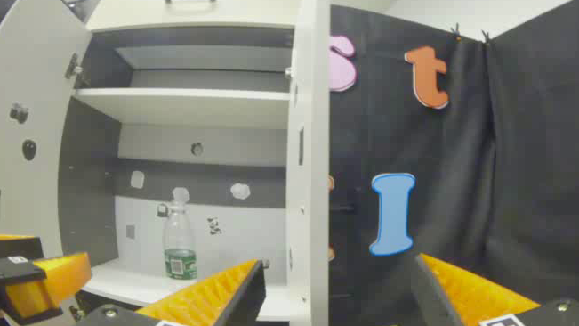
How far away from the viewer does pixel (316, 240) sit? (in inches)
9.2 inches

Depth-wise, pixel (526, 264) or pixel (457, 31): which comes first?
pixel (526, 264)

what depth is pixel (113, 80) at
(in inches)
23.6 inches

How far apart, point to point, are pixel (457, 31) and pixel (552, 174)? (in inches)
32.4 inches

For this image, determine the depth of pixel (552, 174). (in inches)
24.6 inches

Pixel (268, 101) or pixel (240, 147): which one is nearer the camera?
pixel (268, 101)

how far pixel (526, 264) from pixel (240, 147)
(in inches)
39.6 inches

